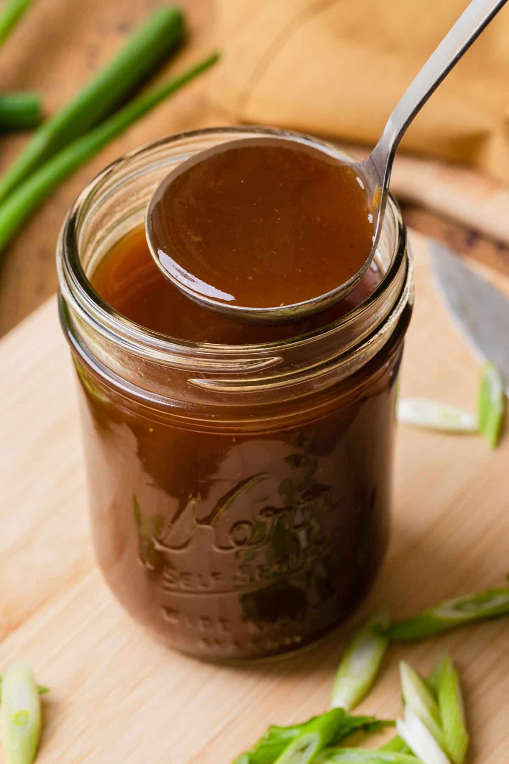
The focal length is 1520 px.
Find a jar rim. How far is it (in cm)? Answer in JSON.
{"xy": [164, 342], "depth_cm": 34.3}
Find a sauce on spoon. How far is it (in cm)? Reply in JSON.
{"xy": [260, 222], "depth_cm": 36.1}
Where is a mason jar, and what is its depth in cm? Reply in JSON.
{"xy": [233, 440], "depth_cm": 35.6}
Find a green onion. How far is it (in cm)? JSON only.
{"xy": [360, 664], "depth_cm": 41.7}
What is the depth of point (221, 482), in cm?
36.7
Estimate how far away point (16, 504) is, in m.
0.456
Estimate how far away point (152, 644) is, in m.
0.427
